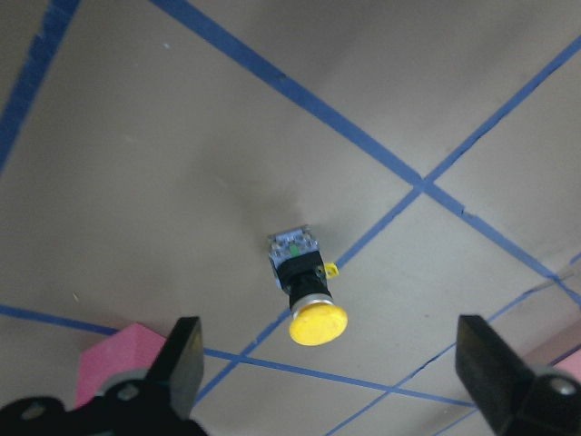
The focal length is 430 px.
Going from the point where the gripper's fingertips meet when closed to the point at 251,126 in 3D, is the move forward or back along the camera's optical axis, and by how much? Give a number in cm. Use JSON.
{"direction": "forward", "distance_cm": 8.7}

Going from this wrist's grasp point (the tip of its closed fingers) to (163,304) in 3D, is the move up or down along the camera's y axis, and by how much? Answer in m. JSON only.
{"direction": "down", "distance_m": 0.030}

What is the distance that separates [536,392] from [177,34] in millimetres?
200

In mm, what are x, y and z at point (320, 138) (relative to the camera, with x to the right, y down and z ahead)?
(14, -48, 263)

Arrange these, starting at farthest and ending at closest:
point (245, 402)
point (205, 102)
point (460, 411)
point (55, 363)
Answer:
point (460, 411)
point (245, 402)
point (55, 363)
point (205, 102)

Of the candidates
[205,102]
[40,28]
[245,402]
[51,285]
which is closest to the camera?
[40,28]

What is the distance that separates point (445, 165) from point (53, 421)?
27.8 centimetres

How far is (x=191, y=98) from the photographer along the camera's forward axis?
0.23 meters

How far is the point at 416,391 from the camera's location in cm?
57.5

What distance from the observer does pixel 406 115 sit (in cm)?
26.7

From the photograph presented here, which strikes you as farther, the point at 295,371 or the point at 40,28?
the point at 295,371

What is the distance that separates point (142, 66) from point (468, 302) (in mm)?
388

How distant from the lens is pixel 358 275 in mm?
368

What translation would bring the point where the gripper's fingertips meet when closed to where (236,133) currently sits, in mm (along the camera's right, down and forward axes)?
(-47, -87, 87)

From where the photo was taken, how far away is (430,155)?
0.967 feet

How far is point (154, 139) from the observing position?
9.34 inches

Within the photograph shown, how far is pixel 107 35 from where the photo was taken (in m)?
0.20

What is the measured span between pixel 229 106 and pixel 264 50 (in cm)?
3.6

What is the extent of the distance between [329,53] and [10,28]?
5.89 inches

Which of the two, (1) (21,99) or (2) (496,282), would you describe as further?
(2) (496,282)

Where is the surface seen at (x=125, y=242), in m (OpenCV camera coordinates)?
(-0.114, 0.017, 0.282)

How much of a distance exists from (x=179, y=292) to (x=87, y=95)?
166 millimetres

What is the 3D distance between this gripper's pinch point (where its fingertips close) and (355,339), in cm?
29.9

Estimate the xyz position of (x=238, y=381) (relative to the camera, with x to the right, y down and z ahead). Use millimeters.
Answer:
(-61, 171, 439)

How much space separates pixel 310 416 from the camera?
540mm

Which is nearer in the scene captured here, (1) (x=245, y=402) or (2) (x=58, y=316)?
(2) (x=58, y=316)

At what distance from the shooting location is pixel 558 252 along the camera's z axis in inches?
16.72
